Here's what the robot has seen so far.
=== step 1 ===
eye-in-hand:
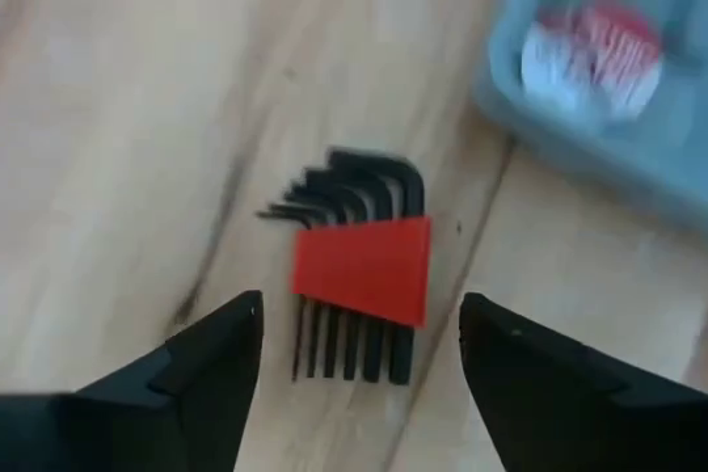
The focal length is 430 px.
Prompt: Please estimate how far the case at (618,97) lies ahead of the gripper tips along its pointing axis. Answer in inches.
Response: Around 1.0 in.

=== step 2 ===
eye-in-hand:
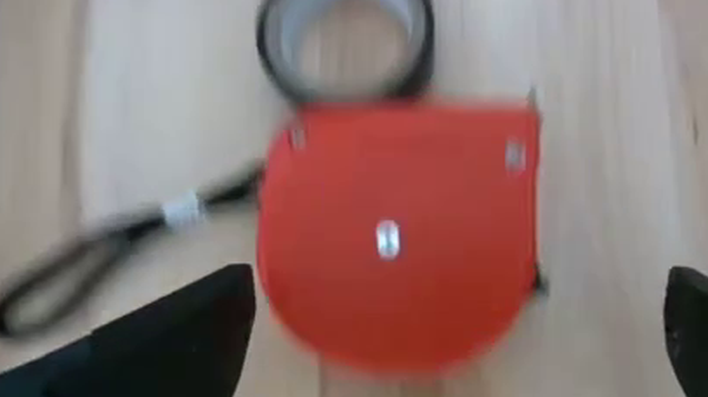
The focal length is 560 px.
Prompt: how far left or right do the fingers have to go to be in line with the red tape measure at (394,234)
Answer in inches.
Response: 0.5 in left.

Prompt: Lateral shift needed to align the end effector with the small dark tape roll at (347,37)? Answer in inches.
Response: 1.1 in left.

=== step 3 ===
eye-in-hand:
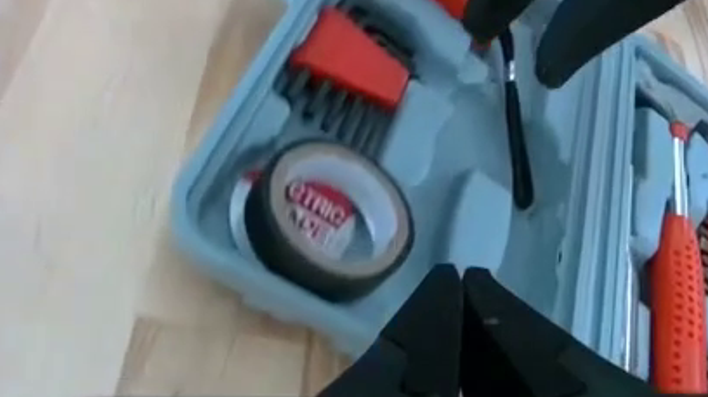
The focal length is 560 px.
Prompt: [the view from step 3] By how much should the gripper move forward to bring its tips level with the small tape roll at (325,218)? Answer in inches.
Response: Around 2.0 in.

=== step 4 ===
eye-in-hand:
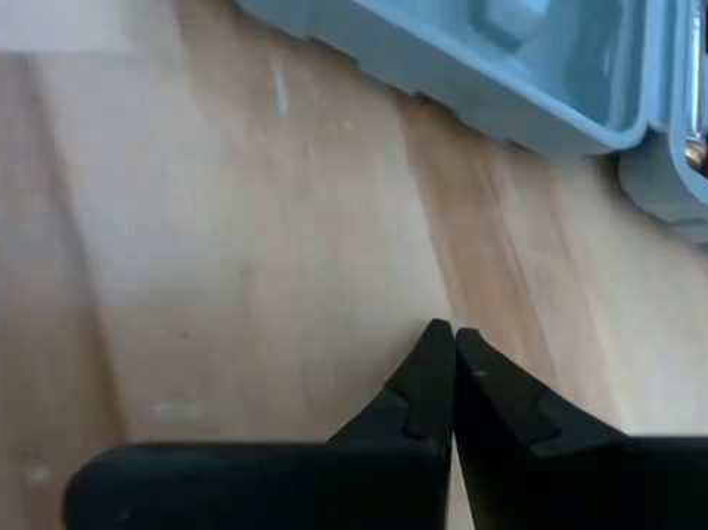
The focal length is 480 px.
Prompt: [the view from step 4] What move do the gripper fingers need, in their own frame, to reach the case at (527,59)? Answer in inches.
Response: 0.9 in right, 2.6 in up, 2.1 in forward.

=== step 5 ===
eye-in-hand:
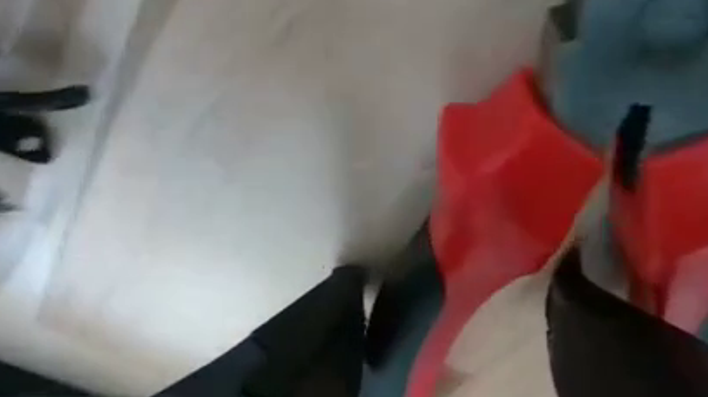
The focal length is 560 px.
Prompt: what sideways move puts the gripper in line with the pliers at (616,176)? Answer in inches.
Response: 0.7 in right.

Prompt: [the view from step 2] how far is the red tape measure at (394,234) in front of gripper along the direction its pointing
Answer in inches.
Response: Around 0.4 in.

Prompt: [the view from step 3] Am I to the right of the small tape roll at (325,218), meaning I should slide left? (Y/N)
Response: Y.

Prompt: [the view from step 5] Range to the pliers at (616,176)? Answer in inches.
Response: Around 2.9 in.

